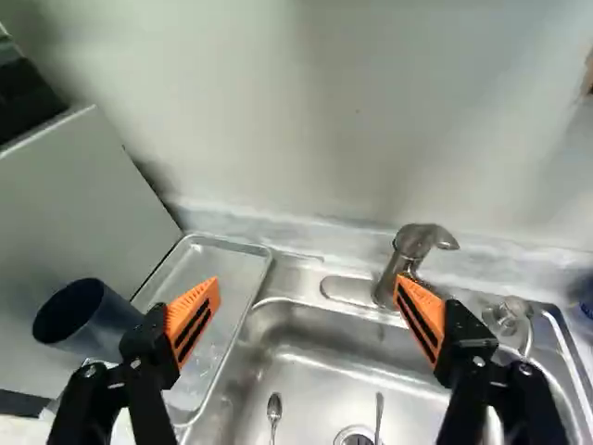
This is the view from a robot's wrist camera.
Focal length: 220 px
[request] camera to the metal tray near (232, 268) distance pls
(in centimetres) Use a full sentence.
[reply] Looking through the camera, the metal tray near (232, 268) is about 49.3 cm away.
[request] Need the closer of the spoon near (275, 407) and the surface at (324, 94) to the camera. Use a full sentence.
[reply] Out of the spoon near (275, 407) and the surface at (324, 94), closest to the camera is the surface at (324, 94).
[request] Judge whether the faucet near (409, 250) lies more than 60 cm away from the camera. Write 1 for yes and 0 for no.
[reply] 0
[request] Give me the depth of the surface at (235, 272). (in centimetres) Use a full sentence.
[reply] The surface at (235, 272) appears at a camera distance of 48.5 cm.
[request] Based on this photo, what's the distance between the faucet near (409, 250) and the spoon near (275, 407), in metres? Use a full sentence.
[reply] The vector from the faucet near (409, 250) to the spoon near (275, 407) has a length of 0.452 m.
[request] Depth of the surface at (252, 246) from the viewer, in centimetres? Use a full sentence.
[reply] Measured from the camera, the surface at (252, 246) is 50.0 cm away.
